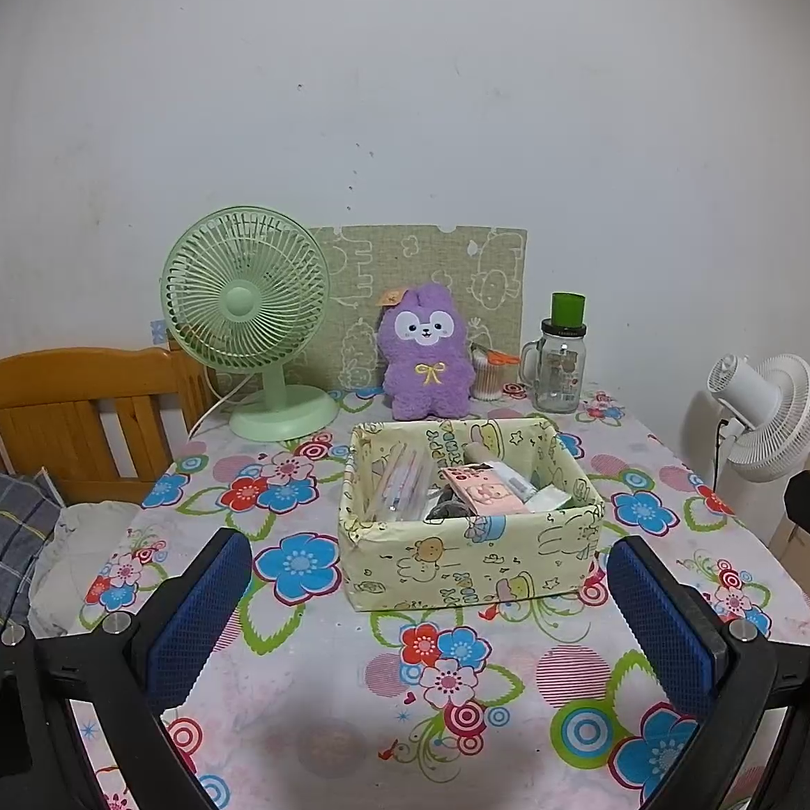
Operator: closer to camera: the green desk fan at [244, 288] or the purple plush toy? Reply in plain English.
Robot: The green desk fan is closer to the camera.
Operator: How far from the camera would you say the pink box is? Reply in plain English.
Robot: It's roughly 33.8 cm from the lens.
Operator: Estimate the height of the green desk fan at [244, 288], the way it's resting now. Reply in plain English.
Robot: It's 30.2 cm tall.
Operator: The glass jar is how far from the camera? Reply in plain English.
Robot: Maybe 64.5 cm.
